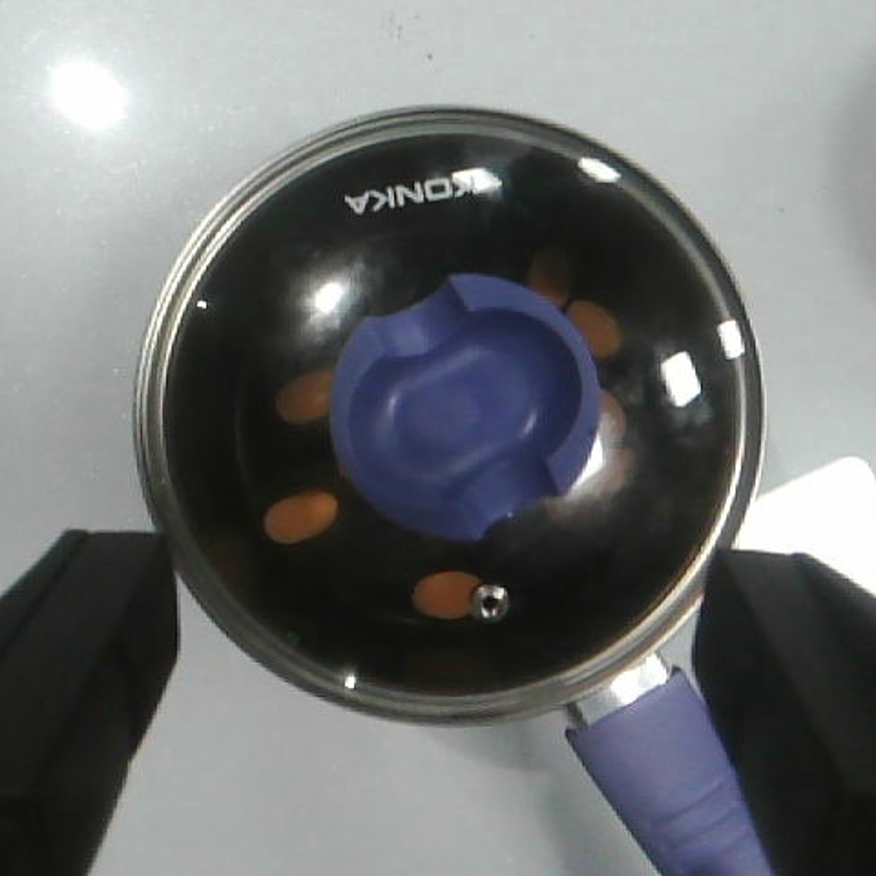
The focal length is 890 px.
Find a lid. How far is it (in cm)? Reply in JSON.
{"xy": [404, 327], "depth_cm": 20.4}
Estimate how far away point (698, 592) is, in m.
0.248
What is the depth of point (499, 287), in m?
0.201
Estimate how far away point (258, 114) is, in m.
0.339
